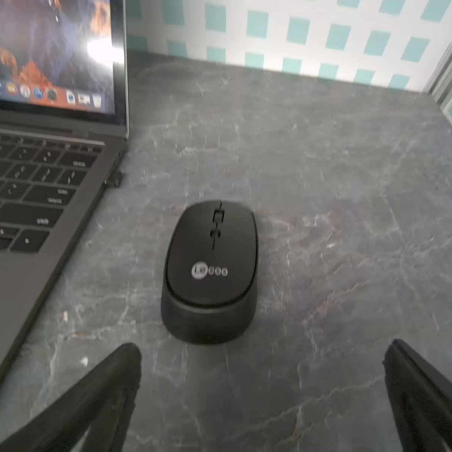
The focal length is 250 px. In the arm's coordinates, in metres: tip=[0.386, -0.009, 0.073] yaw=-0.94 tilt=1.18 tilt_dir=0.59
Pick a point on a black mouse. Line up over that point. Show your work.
Black mouse: at (210, 266)
Going straight down, the gripper lands at: (249, 393)
Offset right in the picture ≈ -0.029 m
Offset up in the picture ≈ 0.056 m
Picture right, in the arm's axes = (cos(yaw), sin(yaw)) = (cos(-0.94), sin(-0.94)) = (0.590, -0.808)
Picture up, in the arm's axes = (-sin(yaw), cos(yaw)) = (0.808, 0.590)
Move = offset right × picture right + offset up × picture up = -0.029 × (0.590, -0.808) + 0.056 × (0.808, 0.590) = (0.028, 0.056) m
Target = tip + move = (0.386, -0.009) + (0.028, 0.056) = (0.414, 0.047) m
Distance to move = √(0.028² + 0.056²) = 0.063 m
Lined up before moving (within 0.02 m)? 0.063 ≥ 0.02, so no
